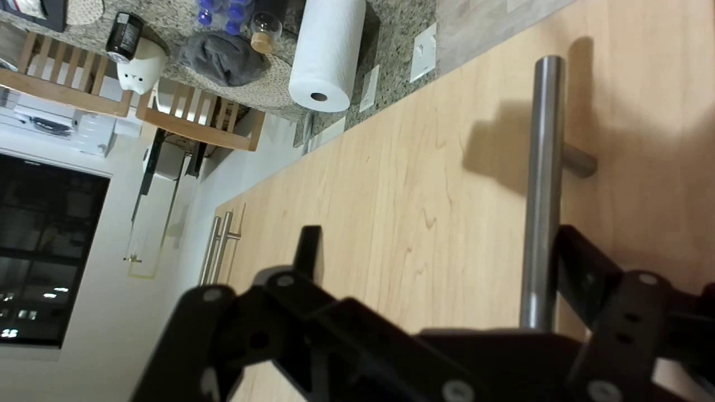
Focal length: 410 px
### For this image, determine the depth of point (x=494, y=20).
A. 91.7 cm
B. 64.8 cm
B.

### How far away does the metal handle located at (x=541, y=183) sit from the point where this was shot?
A. 15.1 cm
B. 32.2 cm
A.

### Relative to the camera, is point (x=87, y=17) nearer than point (x=90, y=225)?
A. Yes
B. No
A.

